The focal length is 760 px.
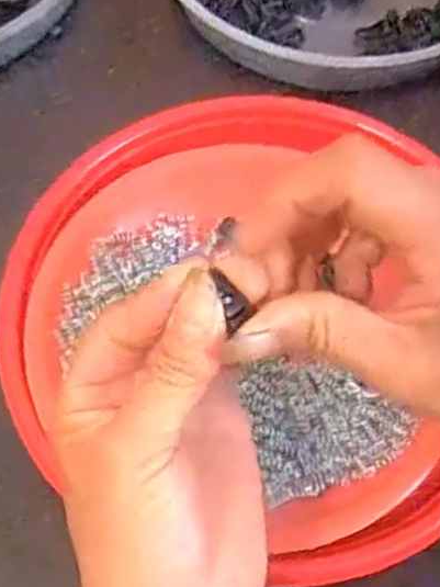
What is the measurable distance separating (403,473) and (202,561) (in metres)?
0.132

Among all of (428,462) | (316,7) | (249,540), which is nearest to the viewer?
(249,540)

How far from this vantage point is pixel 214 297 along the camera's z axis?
0.217m

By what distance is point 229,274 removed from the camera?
0.741 ft

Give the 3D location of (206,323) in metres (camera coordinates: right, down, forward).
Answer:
(-0.004, 0.009, 0.217)

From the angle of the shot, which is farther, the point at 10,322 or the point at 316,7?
the point at 316,7

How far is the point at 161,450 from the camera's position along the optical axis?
0.699ft

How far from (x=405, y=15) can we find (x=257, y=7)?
0.289 ft

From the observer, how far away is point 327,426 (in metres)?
0.334

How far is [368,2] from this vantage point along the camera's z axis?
18.60 inches

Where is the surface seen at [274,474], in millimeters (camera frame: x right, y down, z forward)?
(24, 79, 327)

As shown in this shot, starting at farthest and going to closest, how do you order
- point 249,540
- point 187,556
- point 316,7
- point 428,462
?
point 316,7 > point 428,462 > point 249,540 > point 187,556

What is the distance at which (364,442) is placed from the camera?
12.93 inches

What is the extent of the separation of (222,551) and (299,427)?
0.380 ft

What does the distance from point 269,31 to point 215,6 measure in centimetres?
3.6

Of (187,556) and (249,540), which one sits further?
(249,540)

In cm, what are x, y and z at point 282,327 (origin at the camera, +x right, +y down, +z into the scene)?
(1.8, 1.0, 21.8)

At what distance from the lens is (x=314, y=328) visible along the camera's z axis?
0.220 metres

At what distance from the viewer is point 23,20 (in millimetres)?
445

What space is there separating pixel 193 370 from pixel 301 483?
130mm

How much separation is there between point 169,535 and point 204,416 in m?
0.049

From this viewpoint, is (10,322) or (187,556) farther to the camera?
(10,322)

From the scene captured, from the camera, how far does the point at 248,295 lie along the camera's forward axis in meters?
0.226
